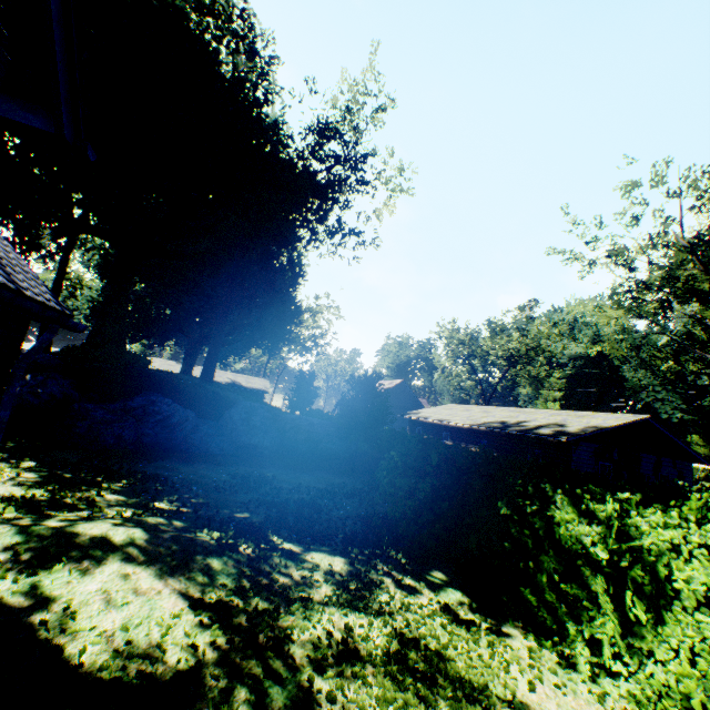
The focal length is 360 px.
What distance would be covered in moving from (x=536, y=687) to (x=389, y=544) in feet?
12.4

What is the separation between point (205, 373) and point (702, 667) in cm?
2059

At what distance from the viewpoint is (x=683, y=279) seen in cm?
2530

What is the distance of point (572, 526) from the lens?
218 inches

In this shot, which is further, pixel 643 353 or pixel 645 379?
pixel 645 379

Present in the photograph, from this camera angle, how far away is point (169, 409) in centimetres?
1467

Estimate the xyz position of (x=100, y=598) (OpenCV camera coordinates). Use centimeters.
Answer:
(-301, 288, 420)

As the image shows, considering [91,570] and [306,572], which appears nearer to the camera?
[91,570]

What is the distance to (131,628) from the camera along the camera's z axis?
393 cm

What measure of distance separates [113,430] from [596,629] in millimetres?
15227

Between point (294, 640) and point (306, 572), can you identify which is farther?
point (306, 572)

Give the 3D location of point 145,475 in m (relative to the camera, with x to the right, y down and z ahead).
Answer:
(-6.04, 3.48, 10.25)

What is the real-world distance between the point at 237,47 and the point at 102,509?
91.1 feet

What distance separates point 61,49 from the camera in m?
3.72

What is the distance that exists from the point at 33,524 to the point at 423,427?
32820 millimetres

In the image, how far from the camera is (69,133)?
13.7ft

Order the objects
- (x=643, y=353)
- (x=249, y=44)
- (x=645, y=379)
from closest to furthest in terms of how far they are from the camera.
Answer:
(x=249, y=44) → (x=643, y=353) → (x=645, y=379)

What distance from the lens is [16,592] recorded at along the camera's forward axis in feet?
12.9

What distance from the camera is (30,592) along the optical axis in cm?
405

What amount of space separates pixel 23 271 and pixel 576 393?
88210mm

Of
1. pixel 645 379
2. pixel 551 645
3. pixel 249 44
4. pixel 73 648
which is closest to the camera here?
pixel 73 648

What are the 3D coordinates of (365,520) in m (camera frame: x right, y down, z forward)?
(0.29, 4.59, 9.82)

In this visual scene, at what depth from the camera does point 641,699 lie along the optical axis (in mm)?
4070
